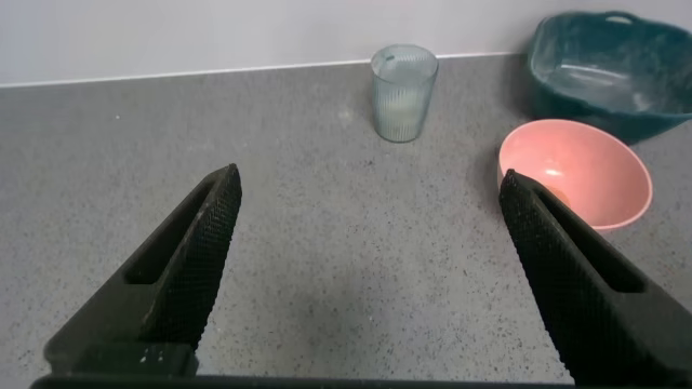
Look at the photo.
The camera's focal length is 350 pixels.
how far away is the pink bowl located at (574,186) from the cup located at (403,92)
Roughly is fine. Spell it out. Twenty-three centimetres
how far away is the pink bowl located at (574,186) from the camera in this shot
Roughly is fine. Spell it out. Forty-two centimetres
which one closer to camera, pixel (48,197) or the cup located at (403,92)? The cup located at (403,92)
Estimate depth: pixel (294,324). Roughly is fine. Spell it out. Thirty-six centimetres
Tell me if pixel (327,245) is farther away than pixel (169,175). No
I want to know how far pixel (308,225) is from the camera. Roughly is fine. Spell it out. Forty-three centimetres
